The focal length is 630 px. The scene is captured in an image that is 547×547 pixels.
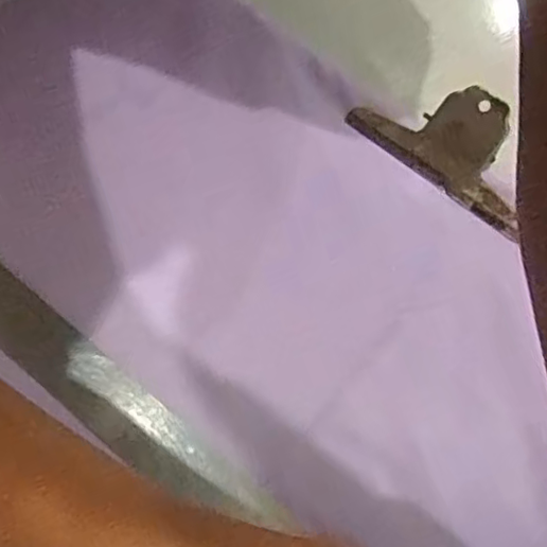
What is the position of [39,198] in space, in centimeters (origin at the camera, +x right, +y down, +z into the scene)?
(-15.5, -4.9, 41.9)

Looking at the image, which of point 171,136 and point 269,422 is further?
point 171,136

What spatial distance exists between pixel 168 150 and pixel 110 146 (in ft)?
0.128

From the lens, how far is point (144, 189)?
426 mm

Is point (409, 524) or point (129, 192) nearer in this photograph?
point (409, 524)

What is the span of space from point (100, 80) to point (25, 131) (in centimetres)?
6.4

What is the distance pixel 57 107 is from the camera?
17.53 inches

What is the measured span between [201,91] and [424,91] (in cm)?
16.5

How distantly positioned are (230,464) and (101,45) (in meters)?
0.311

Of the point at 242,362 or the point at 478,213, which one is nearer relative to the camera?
the point at 242,362

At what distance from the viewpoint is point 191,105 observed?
453mm

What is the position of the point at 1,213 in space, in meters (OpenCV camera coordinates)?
(-0.178, -0.039, 0.412)

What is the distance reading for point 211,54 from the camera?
0.467 m

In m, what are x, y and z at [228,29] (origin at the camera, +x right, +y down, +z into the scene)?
(-0.033, -0.176, 0.472)

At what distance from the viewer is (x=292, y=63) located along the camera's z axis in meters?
0.460

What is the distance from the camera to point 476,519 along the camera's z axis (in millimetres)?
353

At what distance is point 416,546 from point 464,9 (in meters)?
0.371

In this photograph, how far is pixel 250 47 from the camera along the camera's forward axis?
1.523ft

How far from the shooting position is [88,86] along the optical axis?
453 mm

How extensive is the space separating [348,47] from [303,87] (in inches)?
3.80

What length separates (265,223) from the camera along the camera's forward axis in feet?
1.373
